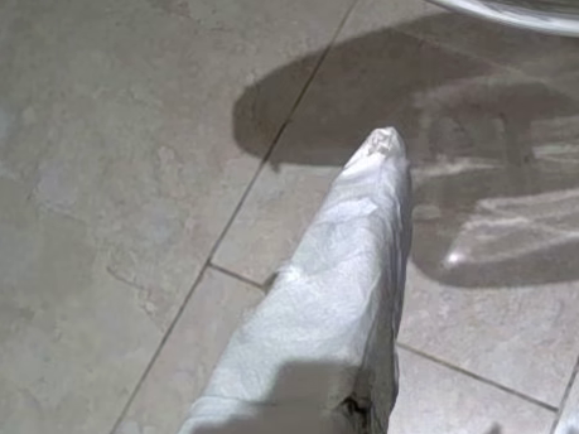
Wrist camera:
Compare the depth of pixel column 445, row 352 and pixel column 170, row 173. Which is farther?
Answer: pixel column 170, row 173
For this image, determine the depth of pixel column 162, row 51. In cm, please.
Answer: 89.0
Give me the depth of pixel column 453, row 292. In cm, please.
Answer: 74.0
What's the camera depth reading for pixel column 96, row 309, in cm?
Answer: 80.5
distance camera pixel column 53, row 275
In cm, please.
Answer: 82.5
What is the distance between the camera and pixel column 146, row 139, in cm?
Answer: 85.8
How far from pixel column 53, row 275 is pixel column 146, row 139, in cm?
Answer: 15.3
